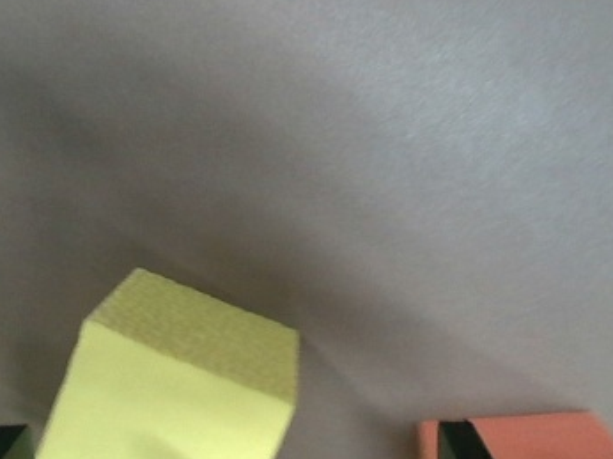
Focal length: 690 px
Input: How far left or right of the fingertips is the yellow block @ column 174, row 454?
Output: 15 mm to the left
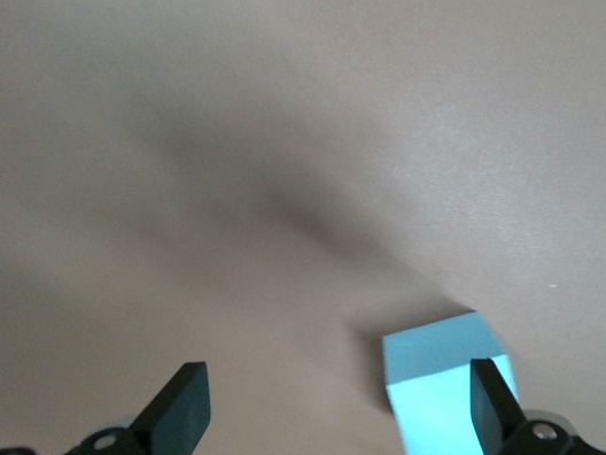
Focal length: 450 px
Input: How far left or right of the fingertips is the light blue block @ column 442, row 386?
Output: 46 mm to the right
